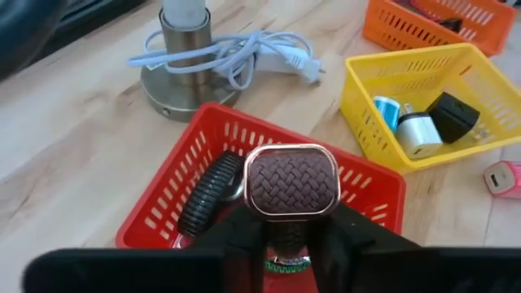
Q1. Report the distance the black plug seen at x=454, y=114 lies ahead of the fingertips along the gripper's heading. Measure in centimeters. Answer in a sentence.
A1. The approach-axis offset between the TCP and the black plug seen at x=454, y=114 is 14.8 centimeters.

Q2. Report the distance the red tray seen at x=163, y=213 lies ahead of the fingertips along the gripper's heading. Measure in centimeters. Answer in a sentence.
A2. The approach-axis offset between the TCP and the red tray seen at x=163, y=213 is 5.1 centimeters.

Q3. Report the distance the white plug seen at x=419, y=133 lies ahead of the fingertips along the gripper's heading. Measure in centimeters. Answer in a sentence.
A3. The approach-axis offset between the TCP and the white plug seen at x=419, y=133 is 13.1 centimeters.

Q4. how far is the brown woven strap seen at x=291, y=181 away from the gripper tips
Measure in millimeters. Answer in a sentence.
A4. The separation between the fingertips and the brown woven strap seen at x=291, y=181 measures 41 millimeters.

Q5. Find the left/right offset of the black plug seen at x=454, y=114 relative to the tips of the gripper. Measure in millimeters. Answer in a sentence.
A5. Lining my fingers up with the black plug seen at x=454, y=114 takes a sideways move of 172 millimeters right.

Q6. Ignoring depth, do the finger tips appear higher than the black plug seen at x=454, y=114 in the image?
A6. No.

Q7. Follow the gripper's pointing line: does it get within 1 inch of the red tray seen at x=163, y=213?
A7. No.

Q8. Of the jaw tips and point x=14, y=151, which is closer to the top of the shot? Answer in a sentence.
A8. Point x=14, y=151 is closer to the top edge than the jaw tips.

